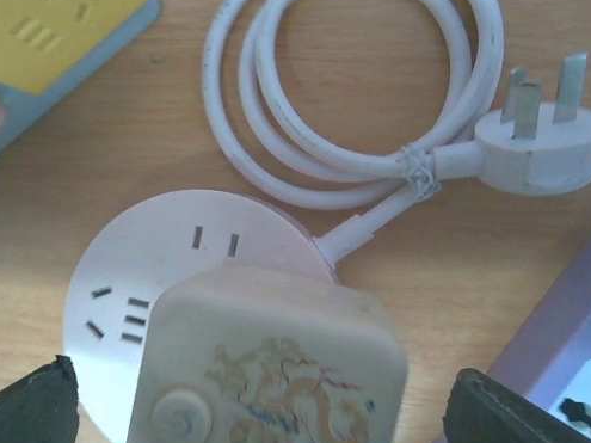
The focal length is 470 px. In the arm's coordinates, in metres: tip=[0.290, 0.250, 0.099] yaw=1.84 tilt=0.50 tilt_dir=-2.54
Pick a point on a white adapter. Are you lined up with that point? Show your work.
White adapter: pixel (270, 388)
Where the gripper would land: (261, 392)
Offset right in the picture: about 0.001 m
Offset up in the picture: about 0.001 m
Picture right, in the arm's axes = (cos(yaw), sin(yaw)) = (cos(1.84), sin(1.84)) = (-0.266, 0.964)
Picture up, in the arm's axes = (-sin(yaw), cos(yaw)) = (-0.964, -0.266)
Move = offset right * picture right + offset up * picture up = 0.001 * (-0.266, 0.964) + 0.001 * (-0.964, -0.266) = (-0.001, 0.001) m
Target = tip + move = (0.290, 0.250) + (-0.001, 0.001) = (0.289, 0.251) m
Distance to move = sqrt((-0.001)^2 + 0.001^2) = 0.001 m
Lined up (within 0.02 m)? 0.001 < 0.02, so yes
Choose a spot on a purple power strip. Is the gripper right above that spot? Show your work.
Purple power strip: pixel (589, 317)
Where the gripper would land: (261, 392)
Offset right in the picture: about 0.088 m
Offset up in the picture: about 0.008 m
Picture right, in the arm's axes = (cos(yaw), sin(yaw)) = (cos(1.84), sin(1.84)) = (-0.266, 0.964)
Picture up, in the arm's axes = (-sin(yaw), cos(yaw)) = (-0.964, -0.266)
Move = offset right * picture right + offset up * picture up = 0.088 * (-0.266, 0.964) + 0.008 * (-0.964, -0.266) = (-0.031, 0.083) m
Target = tip + move = (0.290, 0.250) + (-0.031, 0.083) = (0.259, 0.333) m
Distance to move = sqrt((-0.031)^2 + 0.083^2) = 0.089 m
Lined up (within 0.02 m)? 0.089 >= 0.02, so no
